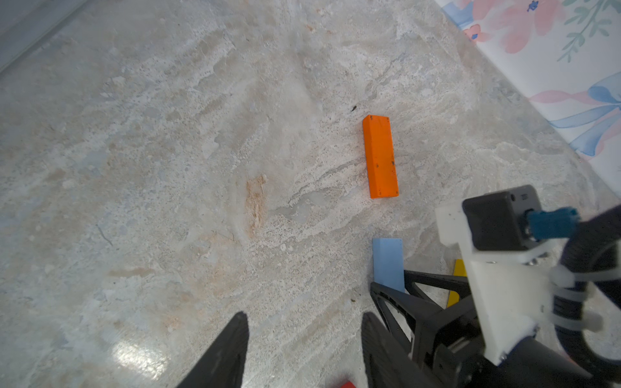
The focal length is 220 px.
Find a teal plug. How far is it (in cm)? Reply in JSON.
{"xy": [554, 223], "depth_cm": 10.9}
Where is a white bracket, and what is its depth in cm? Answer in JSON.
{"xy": [493, 296], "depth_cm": 12.9}
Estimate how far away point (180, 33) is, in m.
0.21
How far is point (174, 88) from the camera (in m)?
0.20
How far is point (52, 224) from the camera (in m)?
0.16
